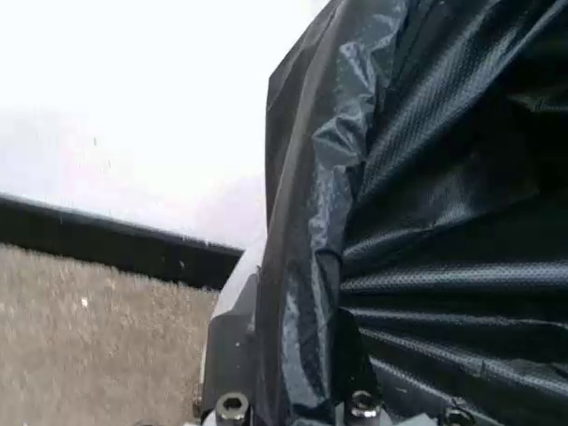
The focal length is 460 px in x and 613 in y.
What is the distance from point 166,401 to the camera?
0.471 metres

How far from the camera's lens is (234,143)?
1.662ft

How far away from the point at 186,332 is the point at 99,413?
5.13 inches

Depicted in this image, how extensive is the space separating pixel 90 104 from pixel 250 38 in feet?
0.559

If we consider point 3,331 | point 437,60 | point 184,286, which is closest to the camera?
point 437,60

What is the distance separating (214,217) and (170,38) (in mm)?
169

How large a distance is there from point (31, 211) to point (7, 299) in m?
0.079

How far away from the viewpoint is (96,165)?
0.491 metres

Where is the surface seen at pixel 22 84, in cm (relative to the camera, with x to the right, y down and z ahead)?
(-26.0, -9.6, 43.7)

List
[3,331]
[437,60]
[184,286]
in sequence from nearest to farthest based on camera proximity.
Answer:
[437,60], [3,331], [184,286]

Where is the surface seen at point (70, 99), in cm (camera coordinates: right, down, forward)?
(-21.7, -8.6, 45.3)

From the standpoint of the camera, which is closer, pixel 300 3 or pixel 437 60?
pixel 437 60

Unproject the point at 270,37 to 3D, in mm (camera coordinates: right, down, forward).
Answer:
(-14, -128, 460)

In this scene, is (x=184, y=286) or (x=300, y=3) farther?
(x=184, y=286)

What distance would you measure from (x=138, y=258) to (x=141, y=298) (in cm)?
3.8

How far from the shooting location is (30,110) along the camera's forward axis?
1.477 ft

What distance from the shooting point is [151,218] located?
53.5 centimetres

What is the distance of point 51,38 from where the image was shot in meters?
0.424

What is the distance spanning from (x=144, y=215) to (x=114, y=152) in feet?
0.230

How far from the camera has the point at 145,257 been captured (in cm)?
54.9

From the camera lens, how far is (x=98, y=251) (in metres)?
0.533

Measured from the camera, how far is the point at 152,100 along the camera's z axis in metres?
0.468

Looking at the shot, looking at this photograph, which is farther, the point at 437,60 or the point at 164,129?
the point at 164,129
